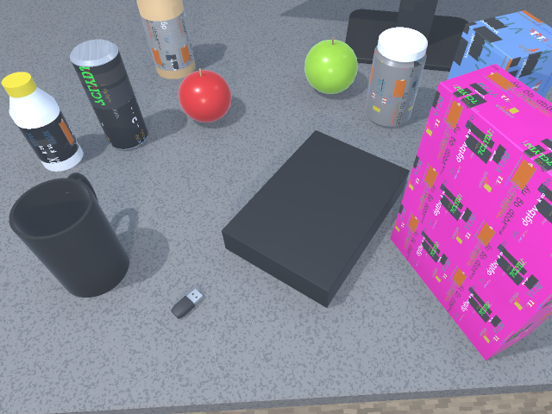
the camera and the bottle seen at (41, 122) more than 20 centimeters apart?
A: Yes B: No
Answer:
A
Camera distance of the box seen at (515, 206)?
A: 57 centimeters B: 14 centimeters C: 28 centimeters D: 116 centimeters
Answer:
C
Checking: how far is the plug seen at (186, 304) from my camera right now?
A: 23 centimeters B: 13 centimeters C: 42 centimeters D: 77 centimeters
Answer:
C
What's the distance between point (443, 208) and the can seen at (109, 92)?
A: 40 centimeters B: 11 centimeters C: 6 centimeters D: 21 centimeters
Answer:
A
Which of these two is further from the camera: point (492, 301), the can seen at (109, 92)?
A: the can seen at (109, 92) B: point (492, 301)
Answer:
A
